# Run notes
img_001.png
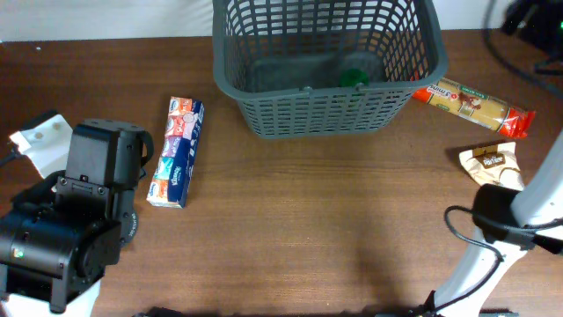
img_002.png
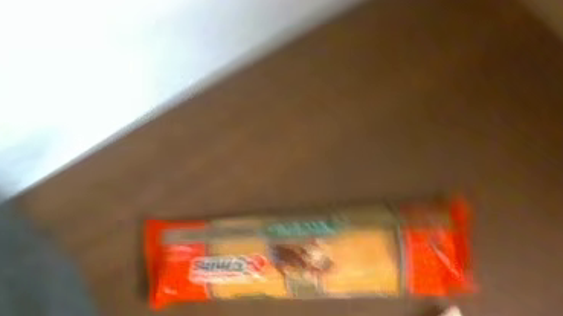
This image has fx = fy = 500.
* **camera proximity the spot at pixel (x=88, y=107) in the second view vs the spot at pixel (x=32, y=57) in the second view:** the spot at pixel (x=32, y=57) in the second view
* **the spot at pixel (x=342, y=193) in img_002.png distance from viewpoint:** 53.6 cm
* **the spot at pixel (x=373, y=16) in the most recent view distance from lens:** 62.6 cm
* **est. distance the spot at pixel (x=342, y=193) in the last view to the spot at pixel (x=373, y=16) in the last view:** 22.7 cm
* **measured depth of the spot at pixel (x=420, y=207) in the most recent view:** 51.1 cm
